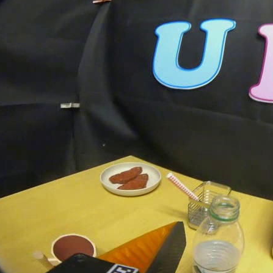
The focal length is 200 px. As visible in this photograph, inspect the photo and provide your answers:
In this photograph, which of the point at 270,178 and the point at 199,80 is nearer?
the point at 270,178

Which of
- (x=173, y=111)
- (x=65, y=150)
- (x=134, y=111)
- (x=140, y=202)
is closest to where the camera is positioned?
(x=140, y=202)

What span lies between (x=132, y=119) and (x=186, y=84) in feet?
1.085

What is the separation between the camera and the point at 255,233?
328mm

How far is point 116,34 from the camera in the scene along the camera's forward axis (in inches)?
37.66

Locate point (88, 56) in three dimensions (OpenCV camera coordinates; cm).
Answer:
(-34.0, -51.5, 109.5)

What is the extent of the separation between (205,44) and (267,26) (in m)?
0.222

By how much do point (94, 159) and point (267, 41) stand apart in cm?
107.7

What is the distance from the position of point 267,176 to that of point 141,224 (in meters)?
0.414

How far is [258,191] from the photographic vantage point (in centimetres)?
53.2

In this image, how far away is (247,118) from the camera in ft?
1.727

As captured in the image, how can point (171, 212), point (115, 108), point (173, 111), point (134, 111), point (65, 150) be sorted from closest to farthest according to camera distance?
point (171, 212) → point (173, 111) → point (134, 111) → point (115, 108) → point (65, 150)

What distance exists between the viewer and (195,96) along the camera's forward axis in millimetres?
650

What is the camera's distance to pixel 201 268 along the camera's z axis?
174mm

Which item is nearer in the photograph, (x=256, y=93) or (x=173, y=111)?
(x=256, y=93)

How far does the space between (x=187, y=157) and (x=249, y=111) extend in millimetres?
299

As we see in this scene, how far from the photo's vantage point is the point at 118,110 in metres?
1.003

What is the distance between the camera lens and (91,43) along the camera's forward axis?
3.528ft

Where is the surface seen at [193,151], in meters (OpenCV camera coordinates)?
(0.203, 0.060, 0.688)

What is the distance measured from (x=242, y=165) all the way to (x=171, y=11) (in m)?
0.762

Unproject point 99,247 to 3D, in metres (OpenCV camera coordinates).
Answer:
(-0.110, 0.251, 0.365)

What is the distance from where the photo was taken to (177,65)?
68.8cm

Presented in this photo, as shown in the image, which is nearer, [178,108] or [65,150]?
[178,108]
